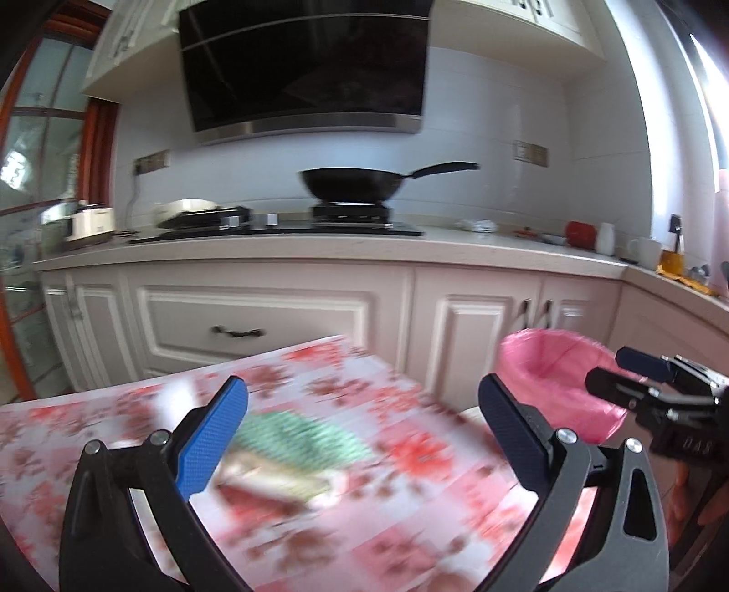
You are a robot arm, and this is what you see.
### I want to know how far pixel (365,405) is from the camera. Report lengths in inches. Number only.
14.3

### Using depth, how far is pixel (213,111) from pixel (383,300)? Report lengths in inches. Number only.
38.3

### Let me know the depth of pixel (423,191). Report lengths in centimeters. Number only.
100.7

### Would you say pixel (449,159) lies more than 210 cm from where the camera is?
no

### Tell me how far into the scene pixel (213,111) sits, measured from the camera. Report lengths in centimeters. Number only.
78.2

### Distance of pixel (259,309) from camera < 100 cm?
yes

